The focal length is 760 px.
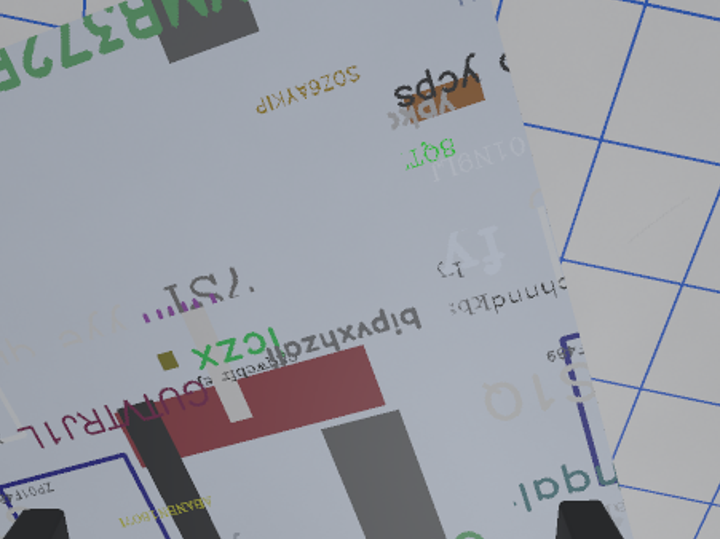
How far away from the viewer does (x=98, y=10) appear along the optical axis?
0.159 meters

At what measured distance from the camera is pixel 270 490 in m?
0.205

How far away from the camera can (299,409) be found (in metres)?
0.194

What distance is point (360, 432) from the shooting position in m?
0.196

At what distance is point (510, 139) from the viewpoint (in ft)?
0.544

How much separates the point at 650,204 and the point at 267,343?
0.310ft

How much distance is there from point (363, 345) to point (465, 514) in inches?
2.24

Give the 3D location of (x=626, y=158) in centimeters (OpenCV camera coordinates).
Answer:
(5.8, -2.4, 16.7)

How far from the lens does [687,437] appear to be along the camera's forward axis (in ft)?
0.633

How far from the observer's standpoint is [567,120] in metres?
0.164

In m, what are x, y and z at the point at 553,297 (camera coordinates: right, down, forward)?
(0.045, 0.006, 0.180)

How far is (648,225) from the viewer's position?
17.2cm

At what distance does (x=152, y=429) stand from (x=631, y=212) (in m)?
0.130

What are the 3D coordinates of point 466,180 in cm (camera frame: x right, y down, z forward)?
(2.4, -2.0, 17.0)

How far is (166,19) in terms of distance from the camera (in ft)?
0.521
